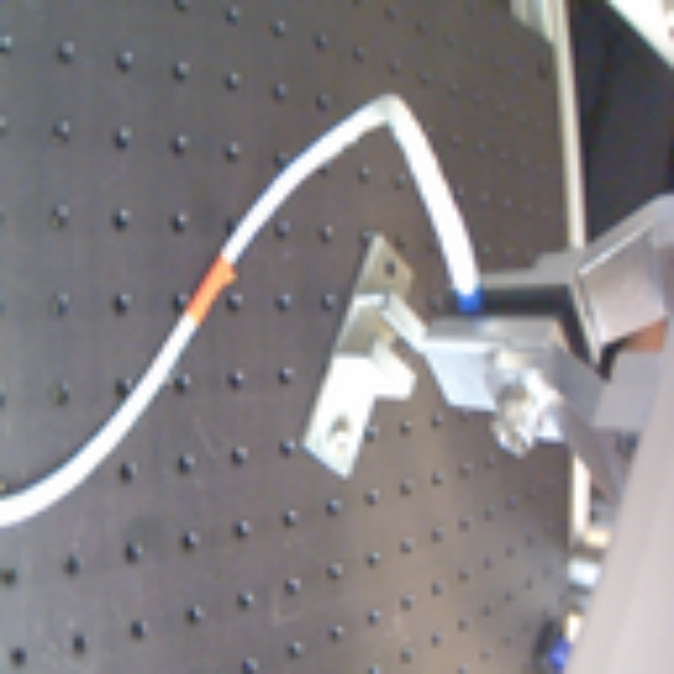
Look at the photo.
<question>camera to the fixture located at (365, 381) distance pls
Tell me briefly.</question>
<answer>Roughly 0.267m from the viewpoint.</answer>
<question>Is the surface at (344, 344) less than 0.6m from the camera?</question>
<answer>Yep</answer>
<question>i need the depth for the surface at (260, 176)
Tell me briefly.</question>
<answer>Depth: 0.240m.</answer>
